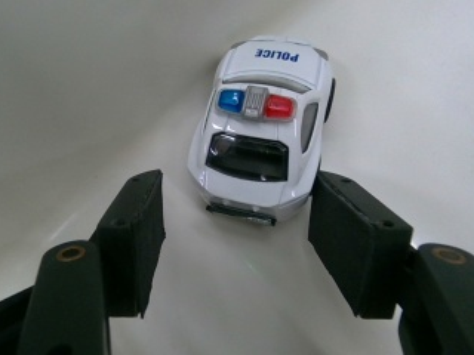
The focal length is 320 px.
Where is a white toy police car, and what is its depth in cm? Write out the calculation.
Location: (259, 124)
Edge pixels: (241, 216), (281, 38)
Size in the image = sqrt((281 - 241)^2 + (216 - 38)^2) = 182 px
Real size: about 5.5 cm
Depth = focal length * real size / size in the image = 320 * 5.5 / 182 = 9.7 cm
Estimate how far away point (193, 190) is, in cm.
12.5
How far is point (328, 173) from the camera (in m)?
0.092
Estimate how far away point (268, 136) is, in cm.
9.0
